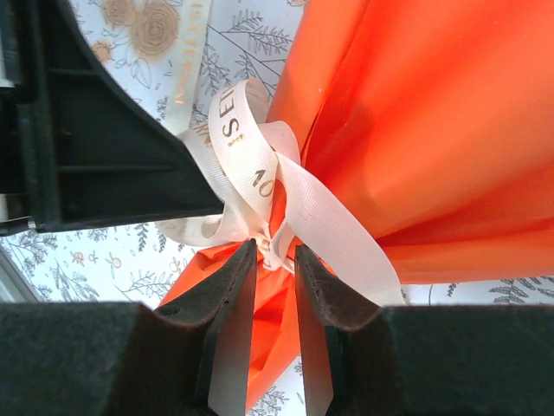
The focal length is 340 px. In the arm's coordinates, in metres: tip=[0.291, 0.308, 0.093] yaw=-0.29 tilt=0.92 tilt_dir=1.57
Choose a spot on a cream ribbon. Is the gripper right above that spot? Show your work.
Cream ribbon: pixel (241, 153)
Spot straight below the gripper: (278, 249)
Offset right in the image ~ -0.012 m
Offset up in the image ~ 0.041 m
Image right, in the arm's axes = (cos(yaw), sin(yaw)) = (cos(-0.29), sin(-0.29)) = (0.958, -0.286)
Image up, in the arm's axes = (-sin(yaw), cos(yaw)) = (0.286, 0.958)
Move = offset right * image right + offset up * image up = -0.012 * (0.958, -0.286) + 0.041 * (0.286, 0.958) = (0.000, 0.043) m
Goal = tip + move = (0.291, 0.308) + (0.000, 0.043) = (0.291, 0.351) m
Distance to move = sqrt(0.000**2 + 0.043**2) = 0.043 m
Lined up (within 0.02 m)? 0.043 >= 0.02, so no
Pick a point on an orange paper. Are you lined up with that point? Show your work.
Orange paper: pixel (416, 103)
Spot straight below the gripper: (278, 249)
Offset right in the image ~ 0.057 m
Offset up in the image ~ 0.063 m
Image right, in the arm's axes = (cos(yaw), sin(yaw)) = (cos(-0.29), sin(-0.29)) = (0.958, -0.286)
Image up, in the arm's axes = (-sin(yaw), cos(yaw)) = (0.286, 0.958)
Move = offset right * image right + offset up * image up = 0.057 * (0.958, -0.286) + 0.063 * (0.286, 0.958) = (0.073, 0.044) m
Goal = tip + move = (0.291, 0.308) + (0.073, 0.044) = (0.364, 0.352) m
Distance to move = sqrt(0.073**2 + 0.044**2) = 0.085 m
Lined up (within 0.02 m)? 0.085 >= 0.02, so no
